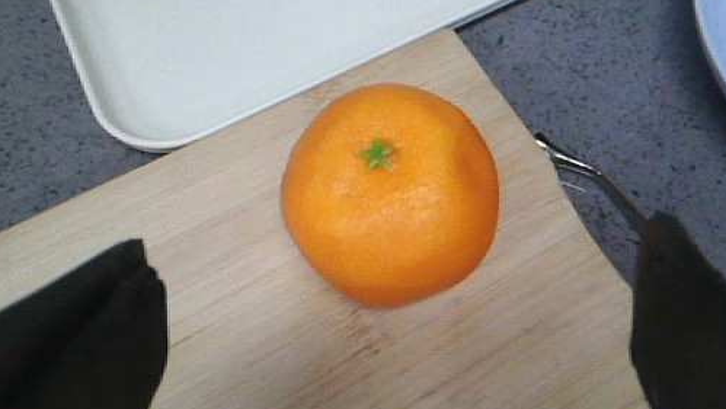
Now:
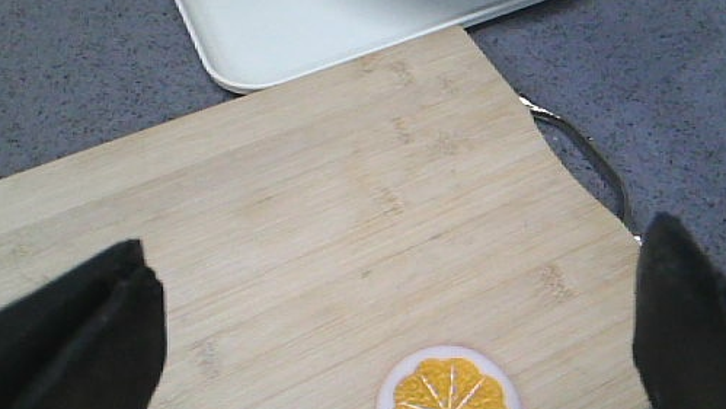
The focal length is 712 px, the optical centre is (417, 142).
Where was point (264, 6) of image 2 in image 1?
[179, 4]
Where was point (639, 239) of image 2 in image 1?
hidden
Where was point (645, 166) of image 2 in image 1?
[717, 238]
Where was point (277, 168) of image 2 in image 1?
[198, 284]
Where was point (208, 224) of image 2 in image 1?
hidden
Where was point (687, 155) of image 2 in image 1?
out of view
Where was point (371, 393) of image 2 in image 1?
out of view
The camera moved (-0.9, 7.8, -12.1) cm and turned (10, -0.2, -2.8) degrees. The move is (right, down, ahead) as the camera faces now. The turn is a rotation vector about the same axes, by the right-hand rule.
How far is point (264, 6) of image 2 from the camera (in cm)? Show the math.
In image 1: (179, 4)
Lens distortion: small
Without the rotation = (179, 4) rotated by (-10, 0.2, 2.8) degrees = (190, 119)
Parallax in y = 119 - 6 = 113 px
Pixels from centre = 119 - 142 = -23 px
Depth = (focal length × move down - pixels from centre × move ahead) / parallax = (712 × 7.8 - (-23) × (-12.1)) / 113 = (5553.6 - 278.3) / 113 = 5275.3 / 113 = 46.7 cm
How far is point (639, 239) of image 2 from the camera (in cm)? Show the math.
In image 1: hidden, so can't triangulate
Depth ≈ 35.4 cm
